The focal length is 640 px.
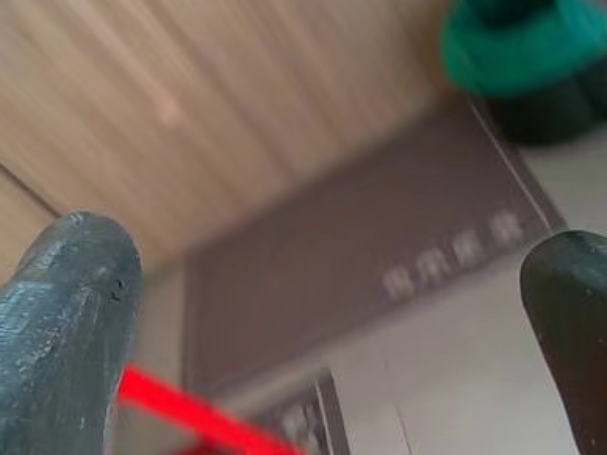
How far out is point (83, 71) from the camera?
112.9 centimetres

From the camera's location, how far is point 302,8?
1103 mm

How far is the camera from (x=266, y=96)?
118.9cm

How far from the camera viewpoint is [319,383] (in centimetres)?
96.4

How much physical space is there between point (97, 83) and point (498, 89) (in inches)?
27.33

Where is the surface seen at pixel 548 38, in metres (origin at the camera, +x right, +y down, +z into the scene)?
(0.342, -0.265, 0.886)

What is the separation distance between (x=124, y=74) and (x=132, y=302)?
1126mm

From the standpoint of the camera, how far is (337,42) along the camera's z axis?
114.4 cm

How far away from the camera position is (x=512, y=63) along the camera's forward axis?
92.5 centimetres

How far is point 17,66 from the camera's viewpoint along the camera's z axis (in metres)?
1.111

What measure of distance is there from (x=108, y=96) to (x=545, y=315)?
3.811 ft

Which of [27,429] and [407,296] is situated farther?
[407,296]

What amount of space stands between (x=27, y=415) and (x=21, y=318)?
0.47 inches

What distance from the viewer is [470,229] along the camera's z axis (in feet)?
3.254

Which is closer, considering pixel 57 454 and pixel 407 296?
pixel 57 454

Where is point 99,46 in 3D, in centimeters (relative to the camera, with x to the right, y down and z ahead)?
(-35.7, -31.8, 110.7)

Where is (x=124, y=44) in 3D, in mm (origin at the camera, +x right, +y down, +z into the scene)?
(-314, -321, 1110)

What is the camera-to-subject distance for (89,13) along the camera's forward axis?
1.074 metres

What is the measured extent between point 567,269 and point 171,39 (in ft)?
3.648

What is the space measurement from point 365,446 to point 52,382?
0.878 m
